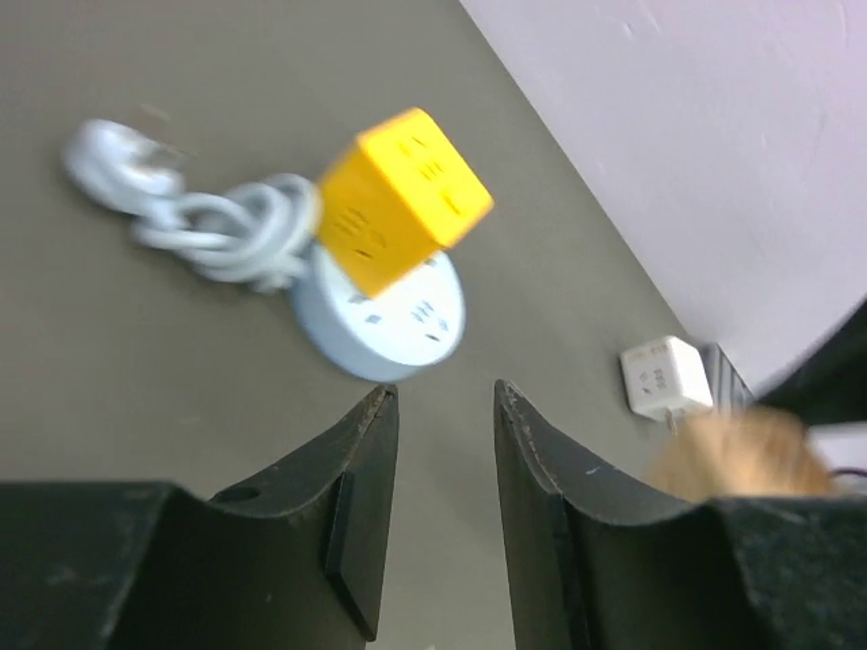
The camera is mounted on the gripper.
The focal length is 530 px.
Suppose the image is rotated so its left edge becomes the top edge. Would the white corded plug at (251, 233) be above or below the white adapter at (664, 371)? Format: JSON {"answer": "above"}
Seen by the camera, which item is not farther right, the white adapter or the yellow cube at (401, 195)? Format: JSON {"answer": "the yellow cube"}
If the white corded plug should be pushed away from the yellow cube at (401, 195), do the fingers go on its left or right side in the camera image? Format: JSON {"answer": "right"}
